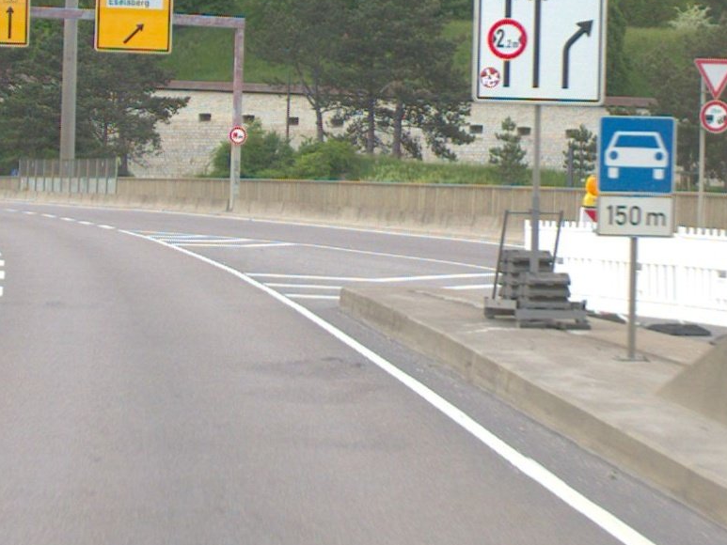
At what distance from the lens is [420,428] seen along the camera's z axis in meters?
20.9

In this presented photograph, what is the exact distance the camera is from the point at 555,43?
30.5 m

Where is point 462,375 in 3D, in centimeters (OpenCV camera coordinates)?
(82, 85, 2658)

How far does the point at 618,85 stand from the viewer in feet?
100

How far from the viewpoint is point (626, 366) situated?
24.1 meters

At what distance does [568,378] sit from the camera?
22.5 meters

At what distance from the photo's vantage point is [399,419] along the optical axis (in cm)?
2177

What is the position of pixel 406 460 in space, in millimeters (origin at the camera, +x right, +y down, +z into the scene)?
(248, 1078, 18558)

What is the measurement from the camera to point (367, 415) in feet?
73.0

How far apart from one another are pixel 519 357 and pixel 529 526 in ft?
33.1

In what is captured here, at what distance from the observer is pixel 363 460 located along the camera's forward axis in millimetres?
18545

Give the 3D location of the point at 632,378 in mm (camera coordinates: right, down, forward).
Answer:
(1884, 736, 22639)

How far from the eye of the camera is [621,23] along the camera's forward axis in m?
30.6
